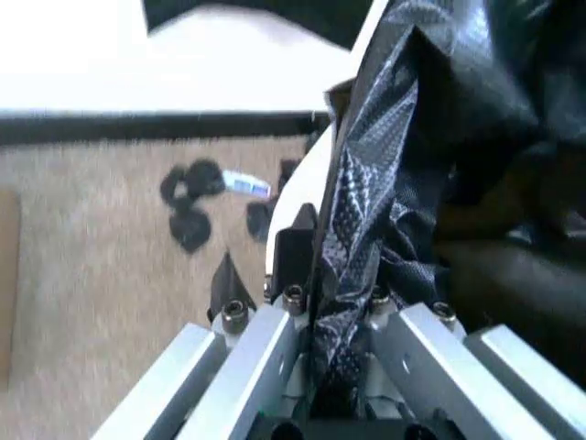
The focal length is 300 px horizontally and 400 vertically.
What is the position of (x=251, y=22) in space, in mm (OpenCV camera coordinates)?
(-58, -217, 426)

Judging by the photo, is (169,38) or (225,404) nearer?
(225,404)

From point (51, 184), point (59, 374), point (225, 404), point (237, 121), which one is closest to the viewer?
point (225, 404)

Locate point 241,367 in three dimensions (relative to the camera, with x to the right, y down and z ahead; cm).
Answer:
(-1.2, 2.5, 6.9)

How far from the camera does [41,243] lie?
1.353ft

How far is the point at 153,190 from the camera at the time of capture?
0.497 metres

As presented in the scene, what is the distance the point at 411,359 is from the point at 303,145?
0.596 meters

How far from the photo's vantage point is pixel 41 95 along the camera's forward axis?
408 mm

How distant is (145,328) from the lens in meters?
0.421

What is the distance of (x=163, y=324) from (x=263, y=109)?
33.5 cm

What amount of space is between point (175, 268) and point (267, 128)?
0.278m

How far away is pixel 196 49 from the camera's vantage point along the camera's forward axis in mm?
433

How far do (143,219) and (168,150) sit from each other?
11.1 centimetres

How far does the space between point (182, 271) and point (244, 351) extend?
1.405ft

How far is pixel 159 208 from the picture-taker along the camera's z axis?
49.0 centimetres

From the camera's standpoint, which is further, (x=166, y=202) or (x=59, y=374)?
(x=166, y=202)

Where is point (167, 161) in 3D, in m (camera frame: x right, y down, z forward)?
(-0.221, -0.080, 0.523)

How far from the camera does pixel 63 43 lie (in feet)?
1.210

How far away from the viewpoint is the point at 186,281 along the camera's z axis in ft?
1.525

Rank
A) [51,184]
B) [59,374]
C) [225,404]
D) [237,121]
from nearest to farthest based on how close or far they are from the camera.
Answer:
[225,404] → [59,374] → [51,184] → [237,121]

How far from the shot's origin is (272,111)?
22.78 inches

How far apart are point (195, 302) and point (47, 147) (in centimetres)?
29.8

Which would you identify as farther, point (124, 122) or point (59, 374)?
point (124, 122)
